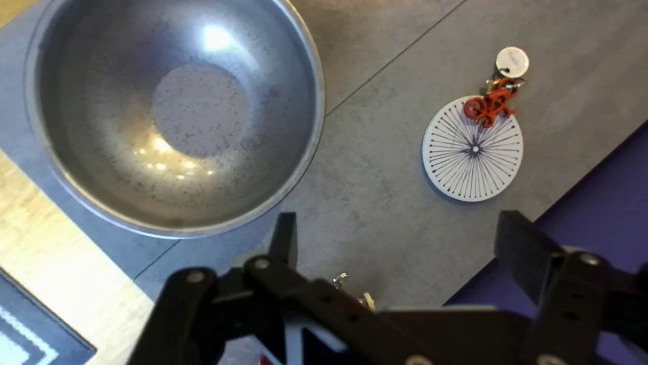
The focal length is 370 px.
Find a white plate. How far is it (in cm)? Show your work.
Location: (471, 152)
Opposite edges: (427, 127), (516, 174)
Span in the image = √((516 − 427)² + (174 − 127)²) = 101 px
Actual span ≈ 10.0 cm
Depth = focal length × actual span ÷ span in the image = 370 × 10.0 ÷ 101 = 36.6 cm
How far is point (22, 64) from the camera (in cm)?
31.1
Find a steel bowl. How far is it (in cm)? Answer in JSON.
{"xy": [174, 85], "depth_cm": 32.7}
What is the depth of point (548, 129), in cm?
37.8
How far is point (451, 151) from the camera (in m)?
0.359
